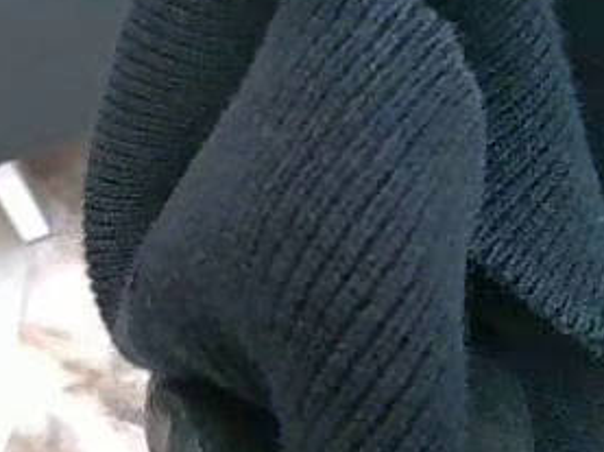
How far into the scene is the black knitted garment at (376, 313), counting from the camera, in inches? 2.2 in.
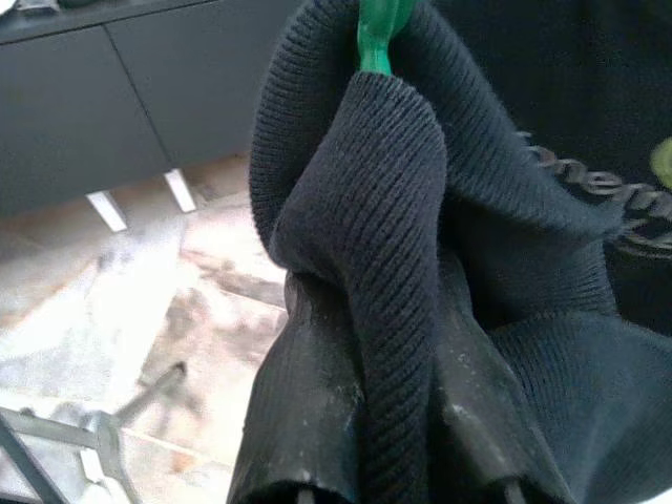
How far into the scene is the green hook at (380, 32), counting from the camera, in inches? 2.6 in.
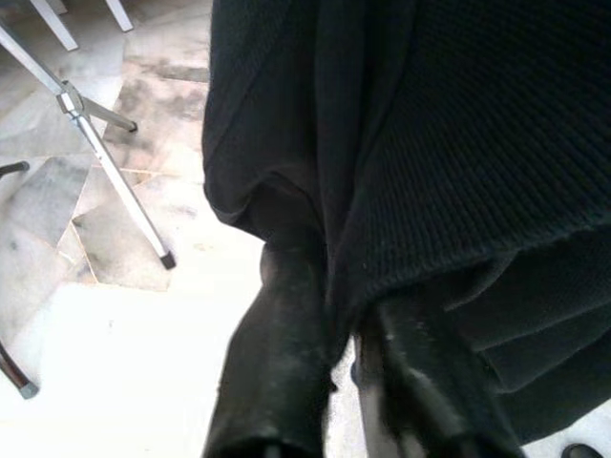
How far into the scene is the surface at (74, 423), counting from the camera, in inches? 27.3 in.
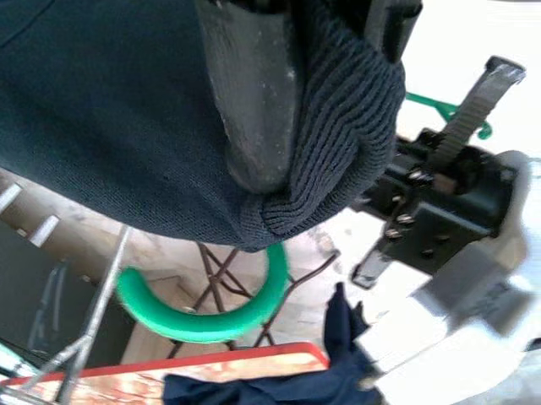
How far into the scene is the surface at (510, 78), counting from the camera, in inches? 5.3 in.
